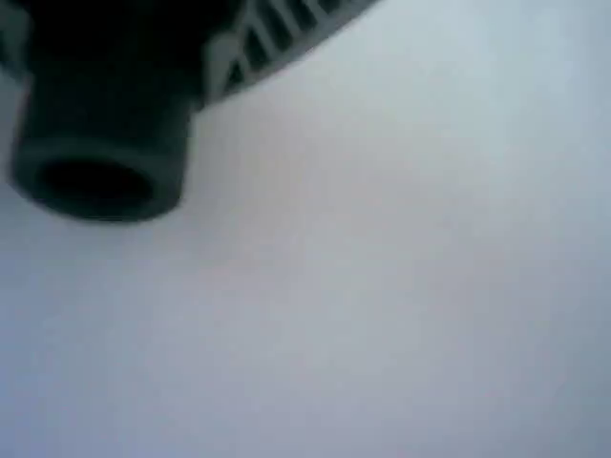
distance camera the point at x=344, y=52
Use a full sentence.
The point at x=344, y=52 has a depth from the camera of 11.1 cm.

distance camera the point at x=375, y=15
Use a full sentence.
The point at x=375, y=15 has a depth from the camera of 10.7 cm.

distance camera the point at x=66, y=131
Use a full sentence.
The point at x=66, y=131 has a depth from the camera of 6.0 cm.

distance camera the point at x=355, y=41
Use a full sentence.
The point at x=355, y=41 has a depth from the camera of 10.9 cm.

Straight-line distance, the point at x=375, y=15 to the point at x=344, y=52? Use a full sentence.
The point at x=344, y=52 lies at a distance from the point at x=375, y=15 of about 1.1 cm.

